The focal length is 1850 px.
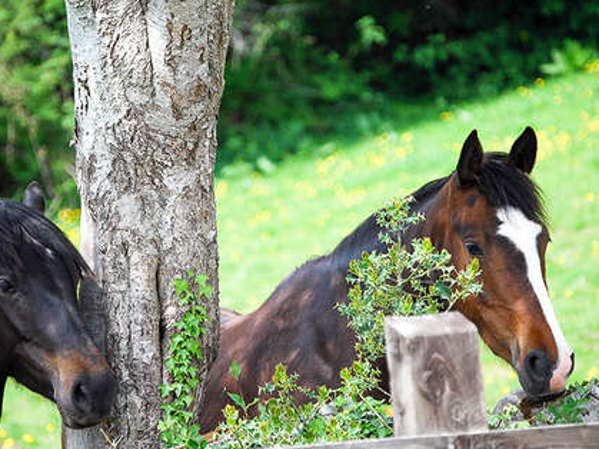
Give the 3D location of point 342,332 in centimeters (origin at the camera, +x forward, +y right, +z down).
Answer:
(848, 20, 50)

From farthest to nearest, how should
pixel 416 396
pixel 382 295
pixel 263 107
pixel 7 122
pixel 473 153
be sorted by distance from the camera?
pixel 263 107 → pixel 7 122 → pixel 473 153 → pixel 382 295 → pixel 416 396

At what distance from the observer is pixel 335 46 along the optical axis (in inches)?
1366

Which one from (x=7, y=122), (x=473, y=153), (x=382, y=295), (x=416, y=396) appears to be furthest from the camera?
(x=7, y=122)

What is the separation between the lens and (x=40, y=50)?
24915mm

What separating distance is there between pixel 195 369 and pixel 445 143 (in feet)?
61.0

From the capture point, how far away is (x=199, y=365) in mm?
7637

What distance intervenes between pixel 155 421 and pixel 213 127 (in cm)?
125

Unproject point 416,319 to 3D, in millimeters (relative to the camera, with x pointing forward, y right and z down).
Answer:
(4899, 311, 252)

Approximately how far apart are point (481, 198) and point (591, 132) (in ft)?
54.5

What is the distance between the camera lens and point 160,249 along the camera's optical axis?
7.46m

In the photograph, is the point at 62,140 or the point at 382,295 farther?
the point at 62,140

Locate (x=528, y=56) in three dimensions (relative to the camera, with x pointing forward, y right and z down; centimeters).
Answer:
(3190, 394, -290)

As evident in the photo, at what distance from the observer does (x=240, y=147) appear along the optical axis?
29.2 meters

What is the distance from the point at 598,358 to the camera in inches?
611

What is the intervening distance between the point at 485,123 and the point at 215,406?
57.7ft

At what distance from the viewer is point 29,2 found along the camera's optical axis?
24515 millimetres

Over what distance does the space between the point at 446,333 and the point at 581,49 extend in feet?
86.3

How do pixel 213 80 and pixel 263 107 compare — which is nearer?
pixel 213 80

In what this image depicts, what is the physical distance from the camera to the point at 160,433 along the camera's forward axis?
744cm

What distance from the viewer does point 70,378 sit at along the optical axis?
6.49m

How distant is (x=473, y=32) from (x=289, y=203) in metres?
10.3

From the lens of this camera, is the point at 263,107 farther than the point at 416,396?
Yes
